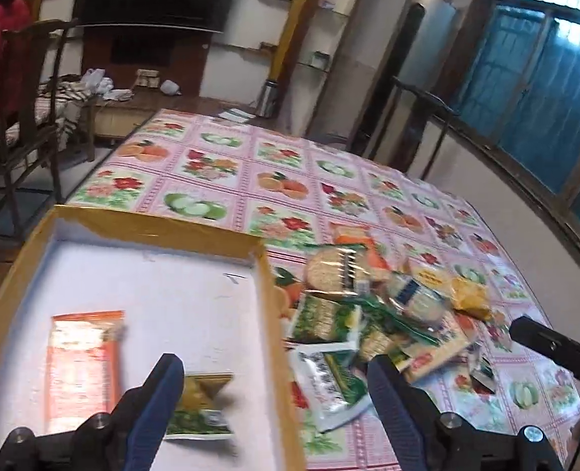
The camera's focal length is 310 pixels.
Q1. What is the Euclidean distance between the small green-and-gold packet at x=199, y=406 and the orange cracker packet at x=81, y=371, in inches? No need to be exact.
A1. About 3 inches, straight-line.

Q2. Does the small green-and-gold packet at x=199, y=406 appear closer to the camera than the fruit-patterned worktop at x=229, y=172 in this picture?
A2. yes

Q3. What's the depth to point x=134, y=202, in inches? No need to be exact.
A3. 13 inches or so.

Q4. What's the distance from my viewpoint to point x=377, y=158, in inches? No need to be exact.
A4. Approximately 67 inches.

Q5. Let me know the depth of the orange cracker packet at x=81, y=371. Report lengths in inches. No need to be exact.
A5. 6 inches.

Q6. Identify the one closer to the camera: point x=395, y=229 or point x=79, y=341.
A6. Closer: point x=79, y=341

